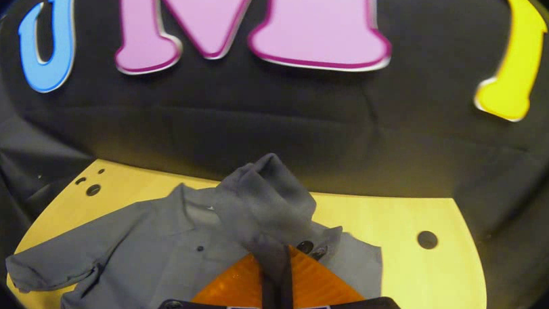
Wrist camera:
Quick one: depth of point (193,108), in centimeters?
Approximately 30.9 centimeters.
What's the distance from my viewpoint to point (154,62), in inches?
Maybe 9.4 inches.
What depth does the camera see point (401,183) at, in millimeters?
That's 394 millimeters.
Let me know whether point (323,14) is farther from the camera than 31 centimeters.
No
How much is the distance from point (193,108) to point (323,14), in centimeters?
The distance is about 23.4 centimeters.
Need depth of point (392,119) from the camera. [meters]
I'd estimate 0.285 meters.
